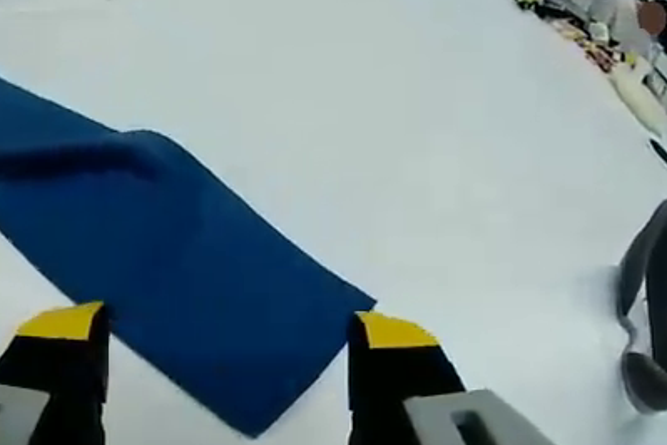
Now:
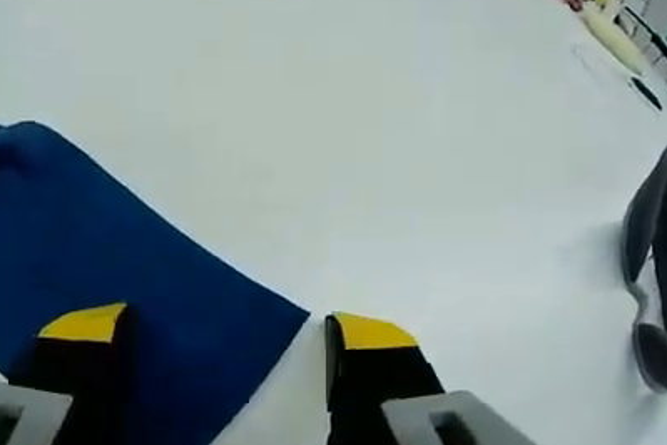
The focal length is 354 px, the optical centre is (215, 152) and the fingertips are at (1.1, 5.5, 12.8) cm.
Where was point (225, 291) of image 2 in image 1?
[312, 288]
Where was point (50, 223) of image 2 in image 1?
[167, 221]
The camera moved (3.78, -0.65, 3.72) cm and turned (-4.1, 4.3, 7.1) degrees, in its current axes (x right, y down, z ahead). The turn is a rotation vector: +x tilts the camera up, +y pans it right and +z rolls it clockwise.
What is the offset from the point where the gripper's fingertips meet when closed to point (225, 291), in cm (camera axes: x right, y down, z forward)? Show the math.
Match in image 1: (312, 288)
Lens distortion: too large to triangulate
Depth by eye ≈ 12.7 cm
Right of the camera ≈ 0.4 cm
Down from the camera ≈ 5.3 cm
From the fingertips = (right, down, depth) - fingertips = (0.4, 5.3, 12.7) - (1.1, 5.5, 12.8) = (-0.7, -0.2, -0.1) cm
Is that point where the fingertips would close? yes
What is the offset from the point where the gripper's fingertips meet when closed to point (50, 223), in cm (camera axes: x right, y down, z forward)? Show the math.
Match in image 1: (167, 221)
Lens distortion: too large to triangulate
Depth by eye ≈ 14.3 cm
Right of the camera ≈ -7.3 cm
Down from the camera ≈ 3.2 cm
From the fingertips = (right, down, depth) - fingertips = (-7.3, 3.2, 14.3) - (1.1, 5.5, 12.8) = (-8.4, -2.3, 1.5) cm
Is that point where the fingertips would close? no
